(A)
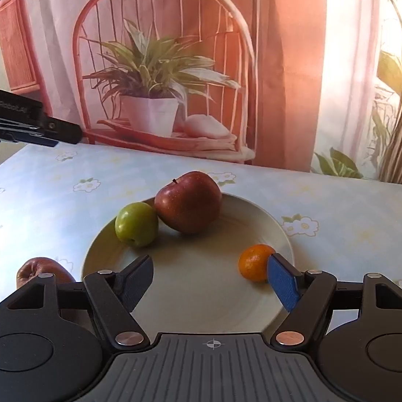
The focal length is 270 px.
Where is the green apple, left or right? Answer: Left.
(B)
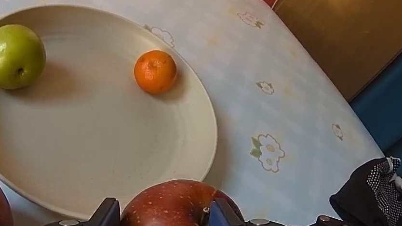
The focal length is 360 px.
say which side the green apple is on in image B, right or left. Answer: Left.
